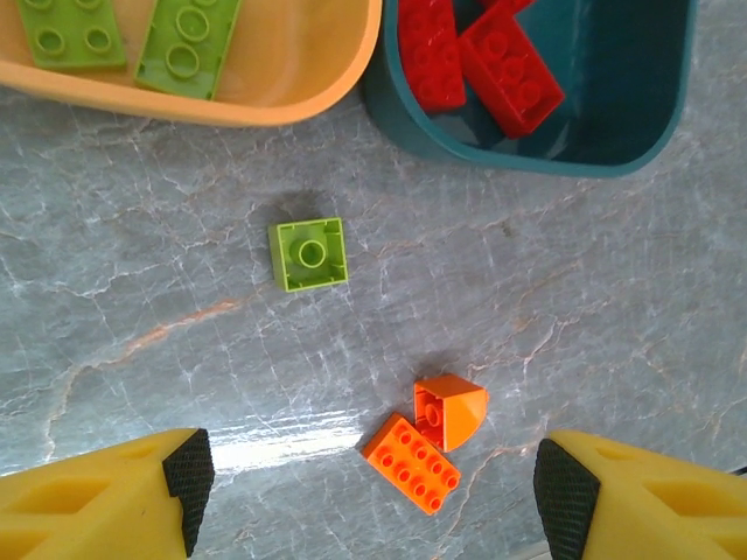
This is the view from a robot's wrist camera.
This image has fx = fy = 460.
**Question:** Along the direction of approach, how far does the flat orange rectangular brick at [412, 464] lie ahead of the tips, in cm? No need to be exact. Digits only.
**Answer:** 13

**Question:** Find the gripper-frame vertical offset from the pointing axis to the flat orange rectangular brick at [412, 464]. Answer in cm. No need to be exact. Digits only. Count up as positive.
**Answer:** -14

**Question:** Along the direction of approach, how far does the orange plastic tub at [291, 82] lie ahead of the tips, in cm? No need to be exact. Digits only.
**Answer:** 17

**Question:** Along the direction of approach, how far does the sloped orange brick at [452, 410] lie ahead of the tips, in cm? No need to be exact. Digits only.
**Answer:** 13

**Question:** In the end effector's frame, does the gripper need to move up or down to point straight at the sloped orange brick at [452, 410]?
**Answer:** down

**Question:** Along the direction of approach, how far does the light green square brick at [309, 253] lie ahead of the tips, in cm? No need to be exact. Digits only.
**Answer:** 13

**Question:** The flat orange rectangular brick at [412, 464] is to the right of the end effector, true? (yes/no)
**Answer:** Yes

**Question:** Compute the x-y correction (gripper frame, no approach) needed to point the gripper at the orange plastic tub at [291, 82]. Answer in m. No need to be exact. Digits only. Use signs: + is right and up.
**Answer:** (-0.04, 0.06)

